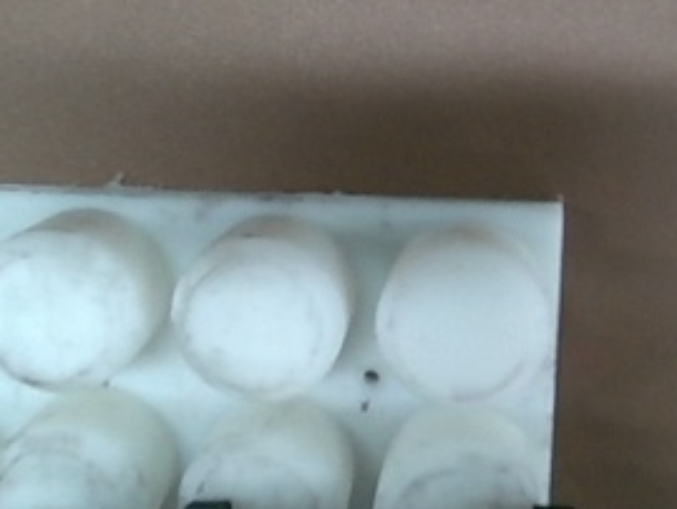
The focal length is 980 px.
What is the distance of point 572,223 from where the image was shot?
0.536 feet

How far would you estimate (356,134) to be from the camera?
16.5cm

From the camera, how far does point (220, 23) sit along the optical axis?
163 mm

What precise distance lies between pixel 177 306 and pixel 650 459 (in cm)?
8.8

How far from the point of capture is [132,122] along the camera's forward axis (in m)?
0.169

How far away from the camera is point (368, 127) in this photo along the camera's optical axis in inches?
6.46

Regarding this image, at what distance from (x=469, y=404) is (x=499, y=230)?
0.091 ft

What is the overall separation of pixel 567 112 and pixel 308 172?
45 millimetres

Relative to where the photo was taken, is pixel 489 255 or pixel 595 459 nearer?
pixel 489 255

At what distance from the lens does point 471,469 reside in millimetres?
149

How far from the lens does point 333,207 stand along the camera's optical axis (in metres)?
0.162

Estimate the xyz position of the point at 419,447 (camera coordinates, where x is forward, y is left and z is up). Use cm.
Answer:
(15.3, -1.3, -3.0)

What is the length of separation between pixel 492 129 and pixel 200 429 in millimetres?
70

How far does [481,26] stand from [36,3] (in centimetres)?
7.4

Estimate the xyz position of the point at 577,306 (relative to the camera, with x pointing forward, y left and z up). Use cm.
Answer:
(16.7, -4.2, -0.9)

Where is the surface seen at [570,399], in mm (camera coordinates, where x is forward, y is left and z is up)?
(171, -41, -26)

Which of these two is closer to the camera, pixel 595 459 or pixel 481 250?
pixel 481 250

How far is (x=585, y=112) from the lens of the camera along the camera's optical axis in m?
0.159

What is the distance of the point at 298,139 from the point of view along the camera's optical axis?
16.6 centimetres

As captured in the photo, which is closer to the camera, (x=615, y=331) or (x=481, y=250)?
(x=481, y=250)

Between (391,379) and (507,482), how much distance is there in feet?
0.084
